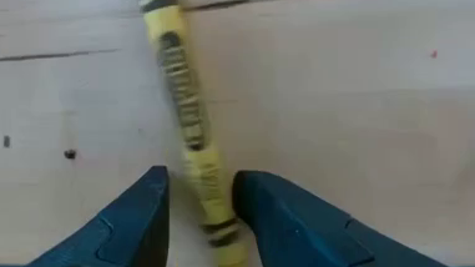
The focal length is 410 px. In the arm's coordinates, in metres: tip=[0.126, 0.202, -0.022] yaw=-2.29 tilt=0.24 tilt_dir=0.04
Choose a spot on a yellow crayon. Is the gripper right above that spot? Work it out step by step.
Yellow crayon: pixel (185, 114)
Spot straight below the gripper: (218, 187)
Gap right in the image ≈ -0.006 m
Gap up in the image ≈ 0.022 m
Image right, in the arm's axes = (cos(yaw), sin(yaw)) = (cos(-2.29), sin(-2.29)) = (-0.659, -0.752)
Image up, in the arm's axes = (-sin(yaw), cos(yaw)) = (0.752, -0.659)
Move = gap right × image right + gap up × image up = -0.006 × (-0.659, -0.752) + 0.022 × (0.752, -0.659) = (0.020, -0.010) m
Target = tip + move = (0.126, 0.202) + (0.020, -0.010) = (0.146, 0.192) m
Distance to move = √(0.020² + (-0.010)²) = 0.022 m
Lined up (within 0.02 m)? 0.022 ≥ 0.02, so no
